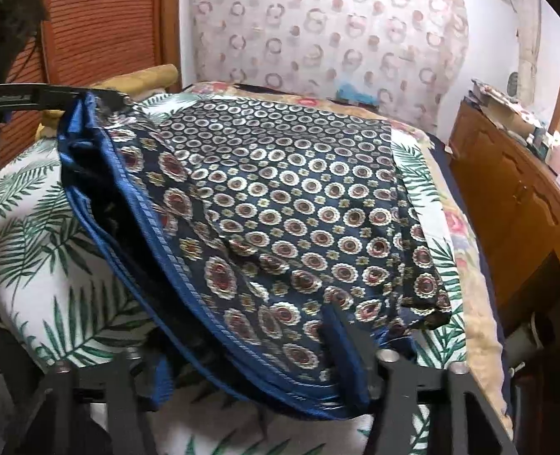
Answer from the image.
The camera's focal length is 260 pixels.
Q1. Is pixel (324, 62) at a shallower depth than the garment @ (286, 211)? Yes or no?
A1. No

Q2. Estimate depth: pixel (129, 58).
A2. Roughly 87.8 cm

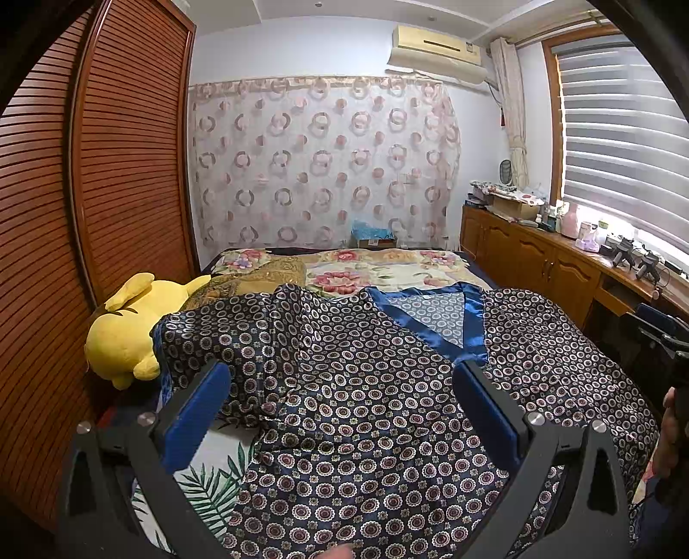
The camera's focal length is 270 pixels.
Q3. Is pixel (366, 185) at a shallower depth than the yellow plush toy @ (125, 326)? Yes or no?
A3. No

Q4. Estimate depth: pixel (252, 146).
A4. Roughly 176.5 cm

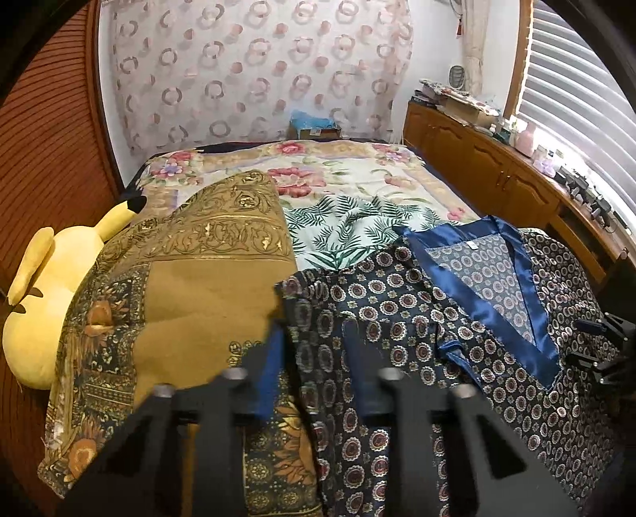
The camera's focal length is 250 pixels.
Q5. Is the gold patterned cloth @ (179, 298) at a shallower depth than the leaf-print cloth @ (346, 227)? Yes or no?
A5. Yes

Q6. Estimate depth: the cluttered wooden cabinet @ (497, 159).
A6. Roughly 105.5 cm

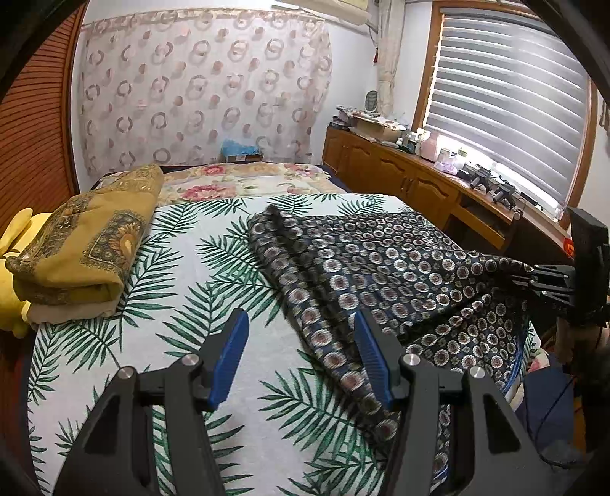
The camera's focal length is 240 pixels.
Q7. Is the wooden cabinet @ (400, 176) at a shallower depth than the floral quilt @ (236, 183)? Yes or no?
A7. No

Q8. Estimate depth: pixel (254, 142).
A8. Roughly 186.0 cm

